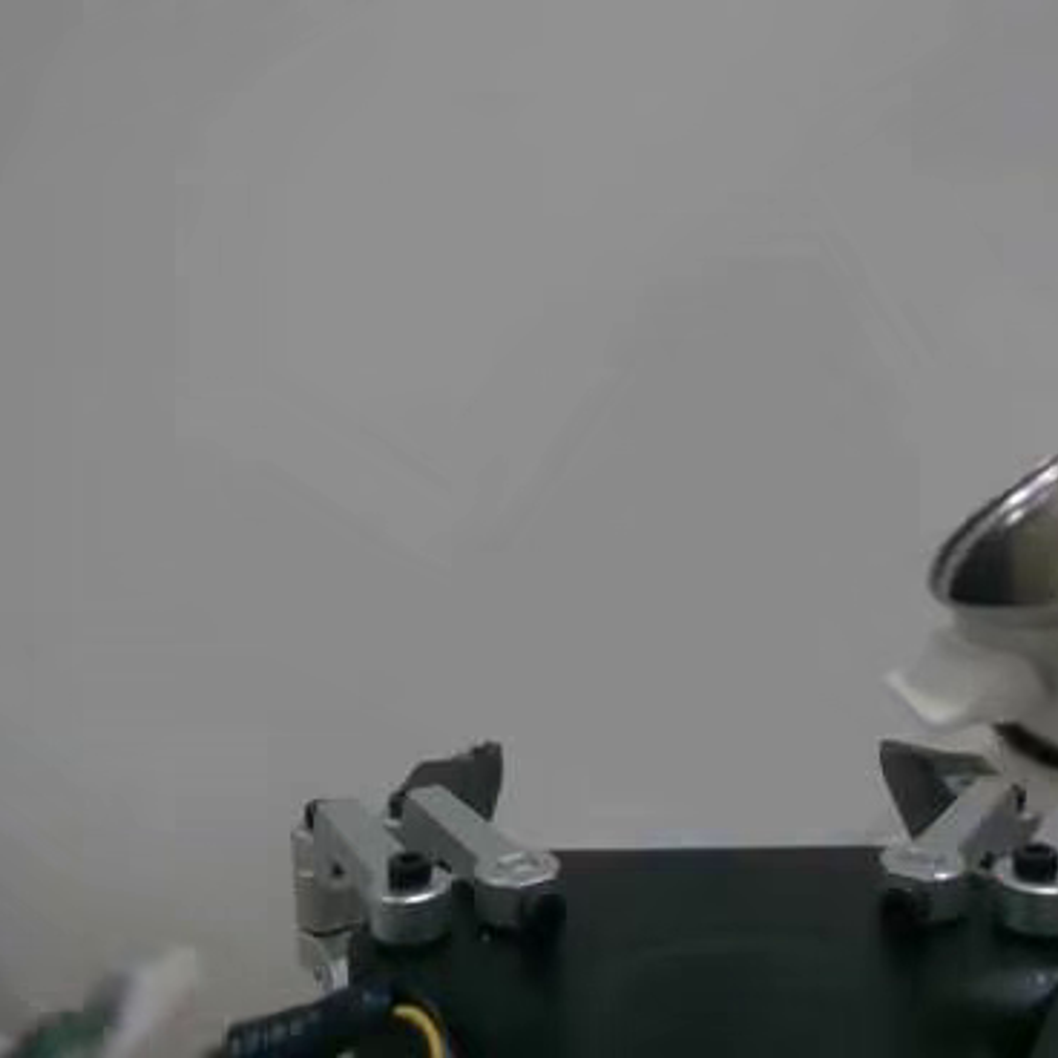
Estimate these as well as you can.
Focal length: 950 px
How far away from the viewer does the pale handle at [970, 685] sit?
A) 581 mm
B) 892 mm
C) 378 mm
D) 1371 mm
C

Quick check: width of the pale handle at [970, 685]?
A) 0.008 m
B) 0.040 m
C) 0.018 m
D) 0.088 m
B

